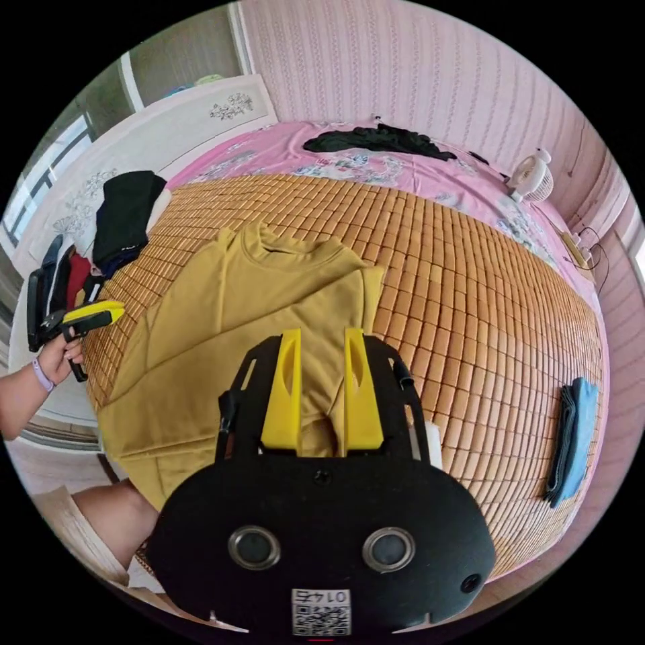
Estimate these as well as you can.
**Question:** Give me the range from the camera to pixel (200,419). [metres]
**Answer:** 0.217

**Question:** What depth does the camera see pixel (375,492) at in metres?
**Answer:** 0.039

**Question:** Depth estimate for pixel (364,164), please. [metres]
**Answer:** 0.453

